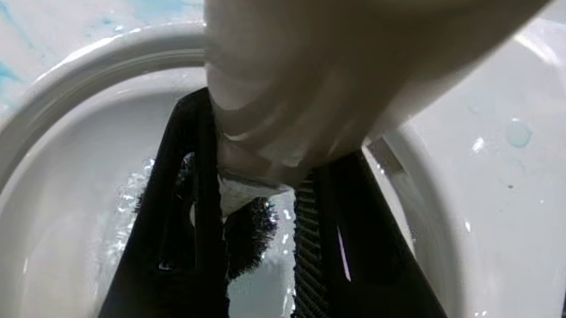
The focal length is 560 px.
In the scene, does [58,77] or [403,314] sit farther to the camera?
[58,77]

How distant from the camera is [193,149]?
103mm

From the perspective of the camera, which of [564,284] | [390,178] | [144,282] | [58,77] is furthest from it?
[390,178]

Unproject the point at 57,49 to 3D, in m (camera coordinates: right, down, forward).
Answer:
(-0.119, -0.058, 0.275)

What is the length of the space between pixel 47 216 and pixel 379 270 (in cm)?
32.6

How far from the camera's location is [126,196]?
0.412m

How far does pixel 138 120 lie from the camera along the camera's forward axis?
374 millimetres

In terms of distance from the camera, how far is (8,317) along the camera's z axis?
1.109 feet

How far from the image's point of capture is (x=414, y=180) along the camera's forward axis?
33.5 cm

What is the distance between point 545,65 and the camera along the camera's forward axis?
32.4 centimetres

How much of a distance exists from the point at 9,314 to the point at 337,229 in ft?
1.056

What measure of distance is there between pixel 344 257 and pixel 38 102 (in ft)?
0.800

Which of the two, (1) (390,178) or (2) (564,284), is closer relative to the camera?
(2) (564,284)

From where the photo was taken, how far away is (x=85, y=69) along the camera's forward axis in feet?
0.943

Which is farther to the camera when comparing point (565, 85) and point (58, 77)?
point (565, 85)

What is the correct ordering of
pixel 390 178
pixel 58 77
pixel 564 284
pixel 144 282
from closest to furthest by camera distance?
pixel 144 282
pixel 58 77
pixel 564 284
pixel 390 178

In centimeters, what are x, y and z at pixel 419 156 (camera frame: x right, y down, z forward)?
(7.2, -0.2, 31.4)

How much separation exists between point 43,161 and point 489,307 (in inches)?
10.70

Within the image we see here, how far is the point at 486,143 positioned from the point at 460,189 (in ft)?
0.095

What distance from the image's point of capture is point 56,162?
34.7 cm

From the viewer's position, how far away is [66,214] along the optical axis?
0.374m

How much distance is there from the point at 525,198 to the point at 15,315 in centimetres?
31.3

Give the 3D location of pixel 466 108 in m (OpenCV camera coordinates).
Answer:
(0.096, -0.028, 0.314)
